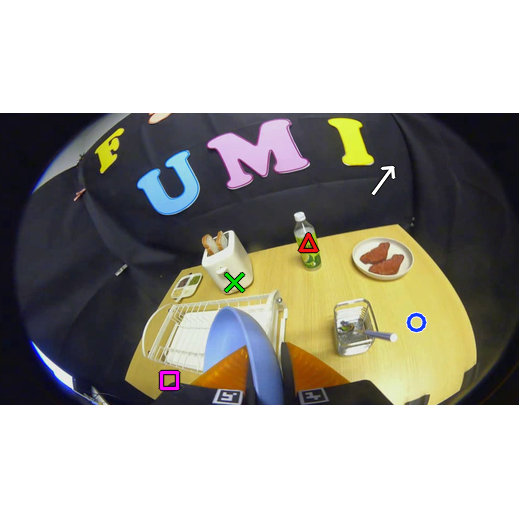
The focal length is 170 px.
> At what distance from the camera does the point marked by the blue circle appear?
approximately 9.7 inches
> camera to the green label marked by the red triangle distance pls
approximately 18.2 inches
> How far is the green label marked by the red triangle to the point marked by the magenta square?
approximately 24.3 inches
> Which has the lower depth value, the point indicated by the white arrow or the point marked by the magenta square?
the point marked by the magenta square
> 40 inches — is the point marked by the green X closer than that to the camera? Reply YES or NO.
YES
